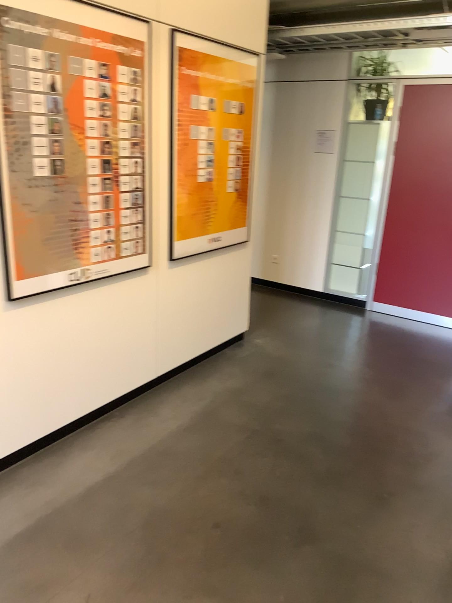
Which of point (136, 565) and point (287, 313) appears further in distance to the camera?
point (287, 313)

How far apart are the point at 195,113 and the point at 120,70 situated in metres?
0.67

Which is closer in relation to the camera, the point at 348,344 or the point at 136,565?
the point at 136,565

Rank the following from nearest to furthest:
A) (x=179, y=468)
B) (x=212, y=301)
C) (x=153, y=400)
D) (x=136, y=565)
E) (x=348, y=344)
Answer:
(x=136, y=565)
(x=179, y=468)
(x=153, y=400)
(x=212, y=301)
(x=348, y=344)

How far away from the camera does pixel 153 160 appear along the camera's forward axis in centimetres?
282

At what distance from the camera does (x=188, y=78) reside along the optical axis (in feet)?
9.69

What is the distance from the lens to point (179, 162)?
306 cm

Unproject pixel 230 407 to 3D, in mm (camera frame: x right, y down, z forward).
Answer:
(35, 698, 3111)

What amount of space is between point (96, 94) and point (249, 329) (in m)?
2.48

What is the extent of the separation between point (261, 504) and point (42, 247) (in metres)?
1.55

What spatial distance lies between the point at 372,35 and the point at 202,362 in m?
2.57

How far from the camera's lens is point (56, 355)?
8.43 feet

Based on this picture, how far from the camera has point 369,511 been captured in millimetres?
2268

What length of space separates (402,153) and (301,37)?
4.94 ft

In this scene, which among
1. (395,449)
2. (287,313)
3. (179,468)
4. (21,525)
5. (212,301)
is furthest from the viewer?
(287,313)

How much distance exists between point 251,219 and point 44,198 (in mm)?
2940

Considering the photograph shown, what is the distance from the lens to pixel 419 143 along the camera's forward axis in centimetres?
446

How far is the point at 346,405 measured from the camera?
10.5 feet

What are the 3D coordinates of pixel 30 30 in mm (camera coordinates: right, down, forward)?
(-802, -1089, 2068)

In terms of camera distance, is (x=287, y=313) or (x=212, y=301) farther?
(x=287, y=313)

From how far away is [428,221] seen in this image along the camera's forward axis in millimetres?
4535

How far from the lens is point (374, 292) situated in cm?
493

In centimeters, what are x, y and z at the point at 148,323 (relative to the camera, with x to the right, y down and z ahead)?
(-48, 17, 314)
